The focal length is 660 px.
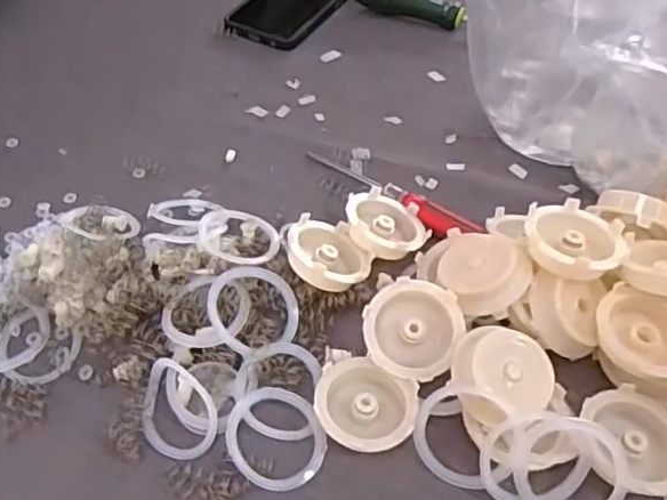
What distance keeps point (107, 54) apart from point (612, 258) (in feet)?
1.482

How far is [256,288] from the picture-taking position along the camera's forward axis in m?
0.400

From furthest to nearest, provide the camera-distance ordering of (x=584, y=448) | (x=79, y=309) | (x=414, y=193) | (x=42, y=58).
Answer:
(x=42, y=58)
(x=414, y=193)
(x=79, y=309)
(x=584, y=448)

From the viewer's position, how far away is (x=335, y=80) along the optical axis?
22.15 inches

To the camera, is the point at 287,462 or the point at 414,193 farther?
the point at 414,193

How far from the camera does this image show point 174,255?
16.56 inches

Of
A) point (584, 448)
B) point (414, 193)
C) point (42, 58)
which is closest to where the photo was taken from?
point (584, 448)

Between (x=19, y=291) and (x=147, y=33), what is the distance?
1.019 ft

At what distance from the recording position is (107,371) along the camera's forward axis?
0.375 m

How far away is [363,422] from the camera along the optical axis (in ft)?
1.193

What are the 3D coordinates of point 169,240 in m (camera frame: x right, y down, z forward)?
(-0.109, -0.006, 0.428)

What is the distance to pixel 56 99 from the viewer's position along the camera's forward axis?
0.530 metres

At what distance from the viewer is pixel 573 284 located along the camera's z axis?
387 mm

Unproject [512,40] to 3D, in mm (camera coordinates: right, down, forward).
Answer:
(123, -146, 469)

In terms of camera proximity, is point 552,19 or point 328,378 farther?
point 552,19

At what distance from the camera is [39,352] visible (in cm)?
38.5

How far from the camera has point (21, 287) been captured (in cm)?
40.4

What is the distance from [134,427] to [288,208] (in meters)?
0.190

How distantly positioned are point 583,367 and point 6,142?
44.4 centimetres

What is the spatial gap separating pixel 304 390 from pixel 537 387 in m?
0.123

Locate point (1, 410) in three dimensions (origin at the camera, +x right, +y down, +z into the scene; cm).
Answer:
(-18.7, 9.1, 35.5)

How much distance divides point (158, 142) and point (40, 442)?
0.811ft

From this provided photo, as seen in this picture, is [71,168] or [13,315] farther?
[71,168]
